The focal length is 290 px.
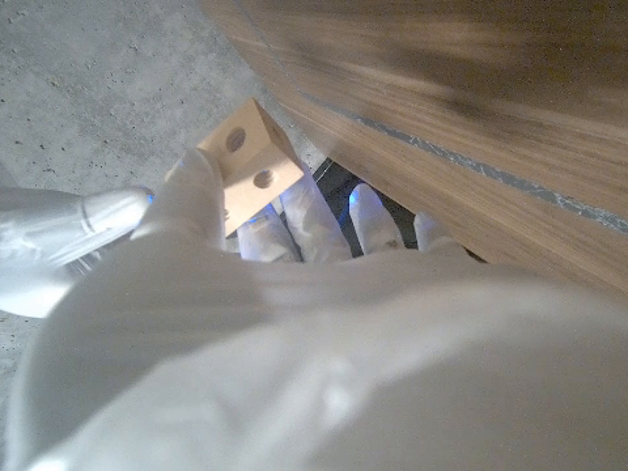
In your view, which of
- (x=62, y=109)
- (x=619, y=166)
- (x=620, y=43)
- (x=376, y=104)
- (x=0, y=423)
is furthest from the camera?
(x=0, y=423)

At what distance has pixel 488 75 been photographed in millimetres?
169

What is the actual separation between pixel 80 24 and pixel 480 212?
0.67 m

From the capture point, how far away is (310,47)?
0.33 m

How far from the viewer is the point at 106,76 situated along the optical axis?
55.6 cm

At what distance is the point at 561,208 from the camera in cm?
20.9

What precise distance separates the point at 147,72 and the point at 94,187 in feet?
0.78

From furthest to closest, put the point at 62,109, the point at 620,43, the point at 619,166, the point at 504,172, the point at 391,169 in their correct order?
the point at 62,109, the point at 391,169, the point at 504,172, the point at 619,166, the point at 620,43

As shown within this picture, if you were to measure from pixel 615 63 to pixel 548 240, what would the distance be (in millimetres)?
183

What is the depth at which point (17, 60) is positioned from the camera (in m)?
0.50

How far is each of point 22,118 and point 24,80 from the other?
0.06 m

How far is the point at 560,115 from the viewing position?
152 millimetres

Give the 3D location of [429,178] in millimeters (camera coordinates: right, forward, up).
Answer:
(146, 358, 65)

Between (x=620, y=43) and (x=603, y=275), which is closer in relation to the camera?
(x=620, y=43)

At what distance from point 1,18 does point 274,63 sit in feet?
1.32

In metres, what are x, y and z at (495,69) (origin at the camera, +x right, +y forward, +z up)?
(0.104, 0.163, 0.087)

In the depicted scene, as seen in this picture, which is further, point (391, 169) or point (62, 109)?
point (62, 109)

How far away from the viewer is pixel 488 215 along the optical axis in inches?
12.28

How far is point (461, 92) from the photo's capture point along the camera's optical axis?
0.20 m

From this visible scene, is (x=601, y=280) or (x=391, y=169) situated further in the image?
(x=391, y=169)

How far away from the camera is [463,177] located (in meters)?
0.29

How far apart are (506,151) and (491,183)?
0.179ft

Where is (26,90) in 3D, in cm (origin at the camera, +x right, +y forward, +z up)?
(-47.2, 51.8, 21.9)
